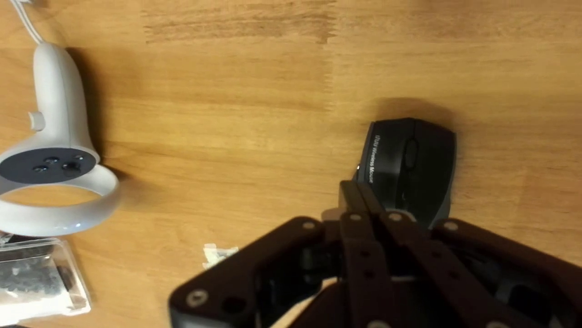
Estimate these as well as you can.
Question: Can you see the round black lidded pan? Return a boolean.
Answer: False

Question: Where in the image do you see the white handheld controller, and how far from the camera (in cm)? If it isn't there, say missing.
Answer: (63, 105), 25 centimetres

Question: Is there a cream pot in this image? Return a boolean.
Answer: False

